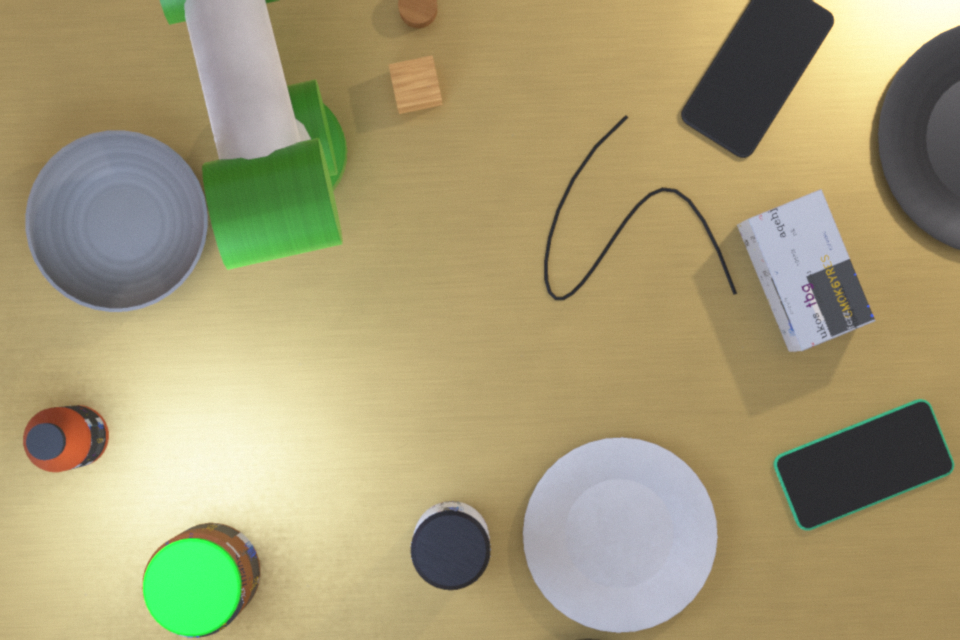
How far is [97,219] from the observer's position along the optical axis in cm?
182.4

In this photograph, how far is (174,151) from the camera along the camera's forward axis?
1.785m

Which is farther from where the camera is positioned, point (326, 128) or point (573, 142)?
point (573, 142)

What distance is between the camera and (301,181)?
1.491m

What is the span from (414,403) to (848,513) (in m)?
0.393

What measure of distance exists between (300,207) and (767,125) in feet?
1.691

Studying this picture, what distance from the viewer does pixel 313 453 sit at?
1.824 meters

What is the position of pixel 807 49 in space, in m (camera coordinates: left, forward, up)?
(-0.288, 1.827, 0.238)

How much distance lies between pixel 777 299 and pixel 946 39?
0.920ft

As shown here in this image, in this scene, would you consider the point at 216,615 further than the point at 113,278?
No

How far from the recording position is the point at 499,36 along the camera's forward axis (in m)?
1.834

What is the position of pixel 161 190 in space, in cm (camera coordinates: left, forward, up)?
(28.0, 182.3, 11.4)

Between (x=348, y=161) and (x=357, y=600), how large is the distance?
0.386 m

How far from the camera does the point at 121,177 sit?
182.4 cm

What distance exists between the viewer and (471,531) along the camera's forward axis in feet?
5.583

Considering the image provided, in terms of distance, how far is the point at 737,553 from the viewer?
1824mm

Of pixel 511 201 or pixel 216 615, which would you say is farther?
pixel 511 201
